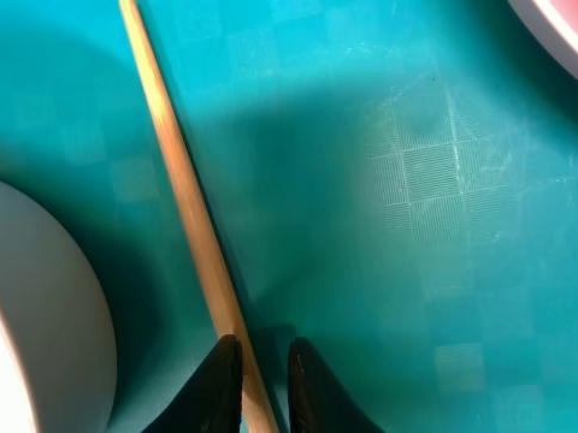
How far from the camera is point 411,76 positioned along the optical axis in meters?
0.097

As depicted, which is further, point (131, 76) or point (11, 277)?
point (131, 76)

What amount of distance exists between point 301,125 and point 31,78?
0.250 ft

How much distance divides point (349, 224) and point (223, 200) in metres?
0.033

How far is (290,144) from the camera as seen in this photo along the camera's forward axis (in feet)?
0.329

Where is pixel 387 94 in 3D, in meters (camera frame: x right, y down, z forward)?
(0.024, -0.030, 0.098)

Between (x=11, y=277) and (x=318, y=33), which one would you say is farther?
(x=318, y=33)

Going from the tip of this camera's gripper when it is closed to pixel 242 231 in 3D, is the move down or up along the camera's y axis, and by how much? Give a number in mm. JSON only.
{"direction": "up", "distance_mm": 30}

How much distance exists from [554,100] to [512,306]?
5.1 cm

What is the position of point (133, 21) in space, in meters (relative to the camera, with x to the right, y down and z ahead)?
(-0.041, -0.051, 0.099)

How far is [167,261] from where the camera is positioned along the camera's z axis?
0.105 meters

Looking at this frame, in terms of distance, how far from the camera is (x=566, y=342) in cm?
10.0

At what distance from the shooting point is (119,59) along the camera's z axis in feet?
0.332

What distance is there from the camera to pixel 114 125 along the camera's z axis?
0.103 m

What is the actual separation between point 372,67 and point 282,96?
2.3 cm

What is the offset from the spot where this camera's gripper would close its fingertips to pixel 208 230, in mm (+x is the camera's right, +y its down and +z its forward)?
(-15, -31, 7)

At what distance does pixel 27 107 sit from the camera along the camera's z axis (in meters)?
0.104

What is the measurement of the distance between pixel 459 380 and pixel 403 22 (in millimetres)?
91

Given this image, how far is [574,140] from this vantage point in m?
0.096

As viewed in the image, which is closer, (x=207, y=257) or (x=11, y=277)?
(x=11, y=277)

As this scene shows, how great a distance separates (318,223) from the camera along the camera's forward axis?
101 millimetres

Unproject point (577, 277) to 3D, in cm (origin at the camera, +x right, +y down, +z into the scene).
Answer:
(7.0, 1.5, 9.9)

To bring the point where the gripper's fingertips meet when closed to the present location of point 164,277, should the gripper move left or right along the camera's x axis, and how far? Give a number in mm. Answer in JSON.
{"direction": "left", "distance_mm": 28}

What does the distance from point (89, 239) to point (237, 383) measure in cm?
5.7

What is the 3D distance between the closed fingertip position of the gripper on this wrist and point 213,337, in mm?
18
